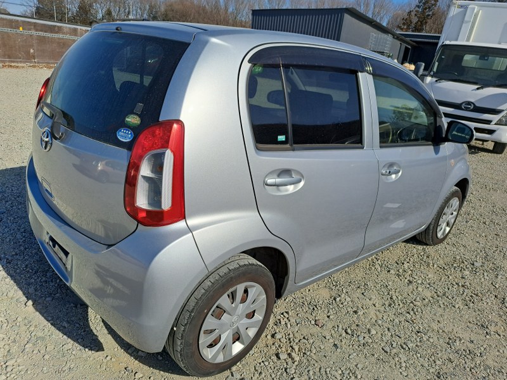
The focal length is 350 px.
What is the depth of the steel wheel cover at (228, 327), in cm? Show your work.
Opposite edges: (259, 285), (205, 360)
Actual size ≈ 41.5 cm
Size in the image = √((259 - 205)² + (360 - 285)²) = 92 px
Distance from the camera = focal length × actual size / size in the image = 350 × 41.5 / 92 = 157.9 cm
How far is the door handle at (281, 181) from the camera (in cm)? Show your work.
Opposite edges: (264, 182), (302, 180)
Actual size ≈ 15.7 cm
Size in the image = √((302 - 264)² + (182 - 180)²) = 38 px
Distance from the camera = focal length × actual size / size in the image = 350 × 15.7 / 38 = 144.6 cm
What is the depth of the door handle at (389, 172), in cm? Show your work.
Opposite edges: (380, 173), (401, 170)
Actual size ≈ 12.0 cm
Size in the image = √((401 - 380)² + (173 - 170)²) = 21 px
Distance from the camera = focal length × actual size / size in the image = 350 × 12.0 / 21 = 200.0 cm
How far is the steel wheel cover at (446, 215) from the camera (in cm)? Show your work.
Opposite edges: (457, 197), (439, 239)
Actual size ≈ 40.8 cm
Size in the image = √((457 - 439)² + (239 - 197)²) = 46 px
Distance from the camera = focal length × actual size / size in the image = 350 × 40.8 / 46 = 310.4 cm
